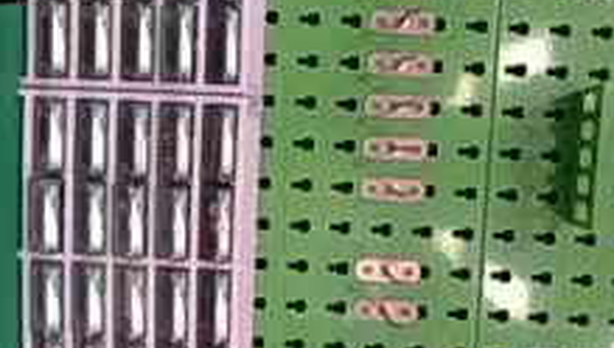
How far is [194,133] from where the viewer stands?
0.585m

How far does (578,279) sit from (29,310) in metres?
0.644

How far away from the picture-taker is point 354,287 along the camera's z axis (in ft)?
2.426

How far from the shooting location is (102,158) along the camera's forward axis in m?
0.586

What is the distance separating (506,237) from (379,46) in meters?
0.285

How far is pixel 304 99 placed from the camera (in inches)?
30.16

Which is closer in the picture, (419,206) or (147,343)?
(147,343)

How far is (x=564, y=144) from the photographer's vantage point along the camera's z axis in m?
0.726

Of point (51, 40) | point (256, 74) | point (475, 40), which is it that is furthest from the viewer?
point (475, 40)

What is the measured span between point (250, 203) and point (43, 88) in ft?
0.783

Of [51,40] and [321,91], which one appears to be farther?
[321,91]

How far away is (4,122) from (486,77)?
1.734 feet

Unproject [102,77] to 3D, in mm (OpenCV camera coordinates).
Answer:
(-199, -94, 588)

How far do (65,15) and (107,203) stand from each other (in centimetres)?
18.6

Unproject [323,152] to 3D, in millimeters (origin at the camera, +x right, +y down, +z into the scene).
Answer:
(20, -25, 735)

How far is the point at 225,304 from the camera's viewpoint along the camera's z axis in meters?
0.592

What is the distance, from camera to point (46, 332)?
597mm

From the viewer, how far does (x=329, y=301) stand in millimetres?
741

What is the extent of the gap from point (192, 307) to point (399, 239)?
27.3 cm

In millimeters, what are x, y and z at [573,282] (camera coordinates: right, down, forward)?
(338, 137, 766)

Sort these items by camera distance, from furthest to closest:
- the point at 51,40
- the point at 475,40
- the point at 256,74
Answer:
the point at 475,40 → the point at 256,74 → the point at 51,40

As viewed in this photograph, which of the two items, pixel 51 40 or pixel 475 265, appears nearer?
pixel 51 40

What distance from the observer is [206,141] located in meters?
0.587
